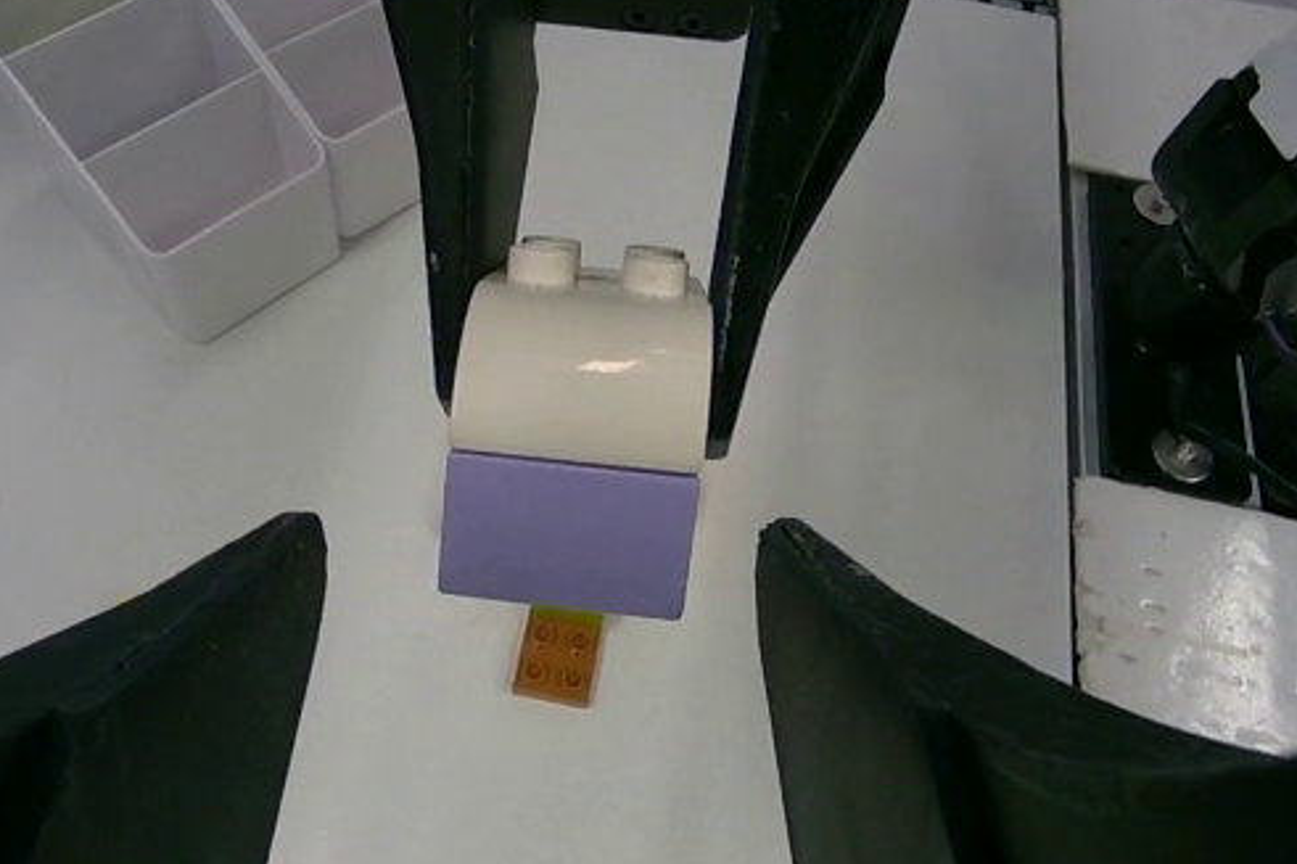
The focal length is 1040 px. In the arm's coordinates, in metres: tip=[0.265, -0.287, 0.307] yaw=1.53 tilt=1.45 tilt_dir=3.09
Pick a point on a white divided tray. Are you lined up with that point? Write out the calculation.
White divided tray: at (178, 151)
Spot straight below the gripper: (532, 537)
Error right in the image ≈ -0.162 m
Error up in the image ≈ 0.288 m
Image right, in the arm's axes = (cos(yaw), sin(yaw)) = (cos(1.53), sin(1.53)) = (0.041, 0.999)
Image up, in the arm's axes = (-sin(yaw), cos(yaw)) = (-0.999, 0.041)
Move = error right · image right + error up · image up = -0.162 · (0.041, 0.999) + 0.288 · (-0.999, 0.041) = (-0.294, -0.150) m
Goal = tip + move = (0.265, -0.287) + (-0.294, -0.150) = (-0.029, -0.437) m
Length of the move = √((-0.294)² + (-0.150)²) = 0.330 m
Lined up (within 0.02 m)? 0.330 ≥ 0.02, so no
